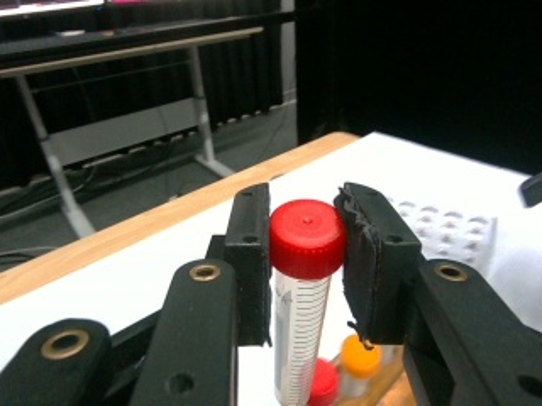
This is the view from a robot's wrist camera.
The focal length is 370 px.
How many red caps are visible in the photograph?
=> Two red caps are visible.
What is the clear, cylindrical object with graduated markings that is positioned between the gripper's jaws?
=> A capped centrifuge tube
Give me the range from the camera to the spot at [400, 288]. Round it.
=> 0.08 m
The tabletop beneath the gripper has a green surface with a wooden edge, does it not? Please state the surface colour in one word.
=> White
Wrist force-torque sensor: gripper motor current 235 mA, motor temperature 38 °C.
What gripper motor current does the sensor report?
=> 235 mA
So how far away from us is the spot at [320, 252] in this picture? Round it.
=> 0.09 m
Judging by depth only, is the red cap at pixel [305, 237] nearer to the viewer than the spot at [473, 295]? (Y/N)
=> N
